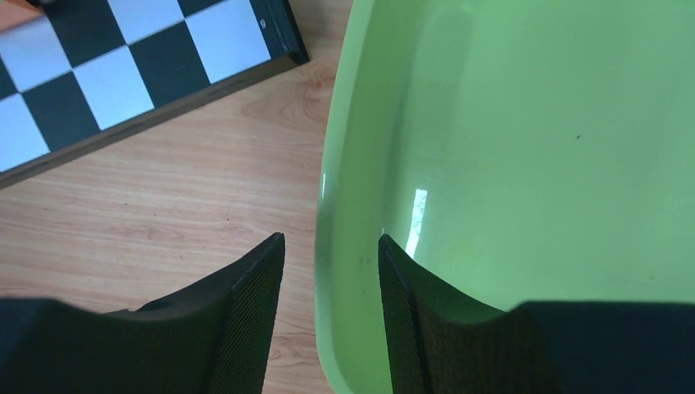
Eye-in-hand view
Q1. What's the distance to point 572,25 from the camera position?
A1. 204mm

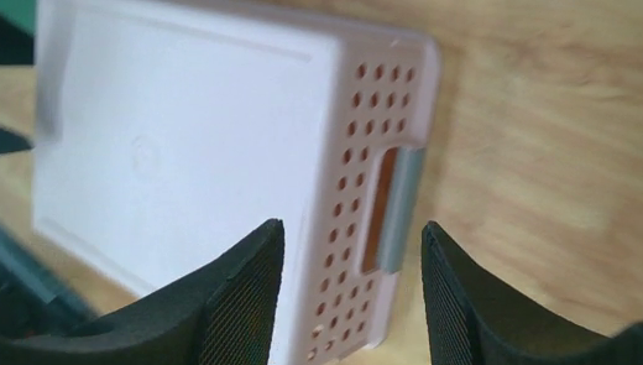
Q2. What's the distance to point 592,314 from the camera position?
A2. 270mm

